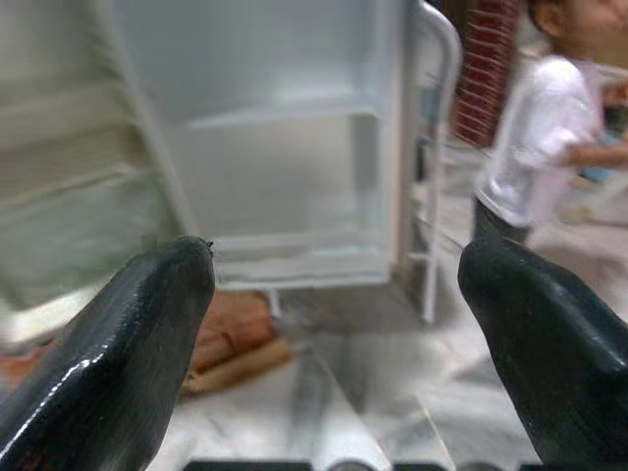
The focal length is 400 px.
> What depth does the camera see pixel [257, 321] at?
Approximately 950 millimeters
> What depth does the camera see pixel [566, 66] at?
Approximately 750 millimeters
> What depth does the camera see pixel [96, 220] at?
Approximately 857 millimeters
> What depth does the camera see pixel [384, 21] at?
Approximately 504 millimeters
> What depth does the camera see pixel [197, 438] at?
Approximately 837 millimeters
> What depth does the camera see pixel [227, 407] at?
Approximately 882 millimeters
